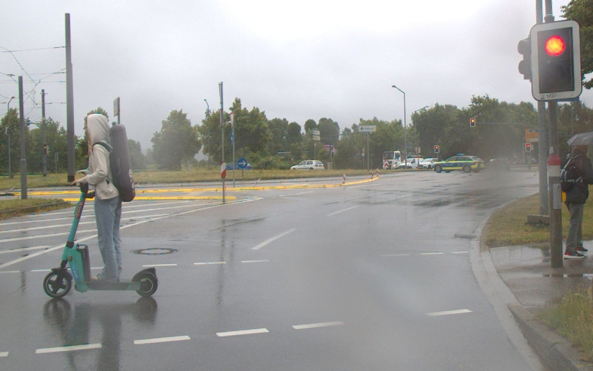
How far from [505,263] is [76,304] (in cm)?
567

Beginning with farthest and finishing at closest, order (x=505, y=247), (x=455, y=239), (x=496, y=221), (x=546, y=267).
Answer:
1. (x=496, y=221)
2. (x=455, y=239)
3. (x=505, y=247)
4. (x=546, y=267)

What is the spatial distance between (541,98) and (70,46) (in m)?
31.4

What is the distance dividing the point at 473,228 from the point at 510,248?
9.54ft

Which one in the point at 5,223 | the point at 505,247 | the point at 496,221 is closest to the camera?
the point at 505,247

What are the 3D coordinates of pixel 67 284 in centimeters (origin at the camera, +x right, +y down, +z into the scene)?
(-242, 99, 709)

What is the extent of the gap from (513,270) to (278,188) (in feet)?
65.7

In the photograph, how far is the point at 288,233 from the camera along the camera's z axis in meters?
12.9

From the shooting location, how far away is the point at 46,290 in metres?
7.04

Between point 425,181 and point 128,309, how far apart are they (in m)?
27.4

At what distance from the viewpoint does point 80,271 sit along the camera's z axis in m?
7.09

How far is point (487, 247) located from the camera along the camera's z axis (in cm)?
1095

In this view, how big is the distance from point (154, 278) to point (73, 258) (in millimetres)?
857

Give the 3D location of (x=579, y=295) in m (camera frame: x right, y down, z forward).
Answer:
(2.54, 0.94, 5.77)

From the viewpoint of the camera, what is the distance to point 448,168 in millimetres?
57868

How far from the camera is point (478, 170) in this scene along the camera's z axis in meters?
56.3

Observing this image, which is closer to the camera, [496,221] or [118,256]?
[118,256]

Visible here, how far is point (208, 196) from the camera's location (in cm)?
2241

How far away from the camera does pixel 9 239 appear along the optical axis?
1200cm

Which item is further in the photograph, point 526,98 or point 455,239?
point 455,239

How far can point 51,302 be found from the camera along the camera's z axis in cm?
700

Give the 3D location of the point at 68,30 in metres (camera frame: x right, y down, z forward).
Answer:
(-12.14, -7.86, 35.20)
